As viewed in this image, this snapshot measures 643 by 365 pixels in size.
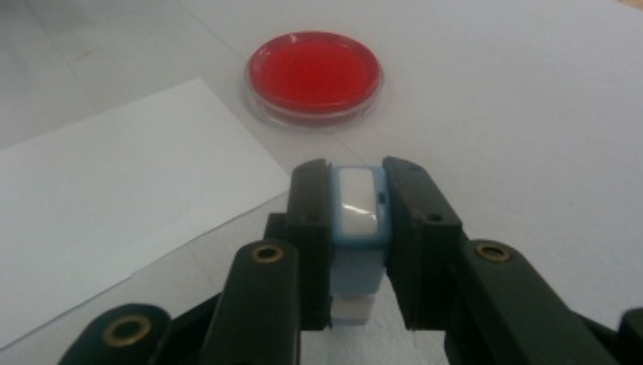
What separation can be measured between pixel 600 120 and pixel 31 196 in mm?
301

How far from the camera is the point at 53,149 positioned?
0.647 ft

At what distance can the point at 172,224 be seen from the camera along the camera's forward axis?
172 millimetres

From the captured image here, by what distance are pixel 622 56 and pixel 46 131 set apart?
367 millimetres

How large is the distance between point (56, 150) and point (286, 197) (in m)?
0.12

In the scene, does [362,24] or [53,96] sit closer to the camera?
[53,96]

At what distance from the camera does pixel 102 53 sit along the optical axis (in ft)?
0.83

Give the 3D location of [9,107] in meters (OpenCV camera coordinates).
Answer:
(-0.174, -0.042, 0.216)

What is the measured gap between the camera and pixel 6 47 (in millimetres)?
253

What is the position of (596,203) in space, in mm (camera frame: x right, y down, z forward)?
(132, 10, 187)

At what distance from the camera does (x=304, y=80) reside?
22.0 centimetres

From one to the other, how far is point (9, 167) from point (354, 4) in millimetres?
251

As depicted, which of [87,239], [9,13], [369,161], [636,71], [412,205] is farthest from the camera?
[9,13]

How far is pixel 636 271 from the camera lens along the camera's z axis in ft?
0.54

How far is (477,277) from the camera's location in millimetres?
65

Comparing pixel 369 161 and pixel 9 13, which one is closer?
pixel 369 161

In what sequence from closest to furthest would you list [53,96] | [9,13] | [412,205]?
[412,205], [53,96], [9,13]

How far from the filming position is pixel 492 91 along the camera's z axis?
0.784 ft

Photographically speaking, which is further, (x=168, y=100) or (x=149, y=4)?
(x=149, y=4)

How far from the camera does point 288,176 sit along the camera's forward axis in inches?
7.51

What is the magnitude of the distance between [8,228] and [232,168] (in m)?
0.10

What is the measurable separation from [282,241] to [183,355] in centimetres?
2.5

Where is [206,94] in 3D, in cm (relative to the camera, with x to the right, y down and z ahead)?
(-6.7, -5.2, 22.9)
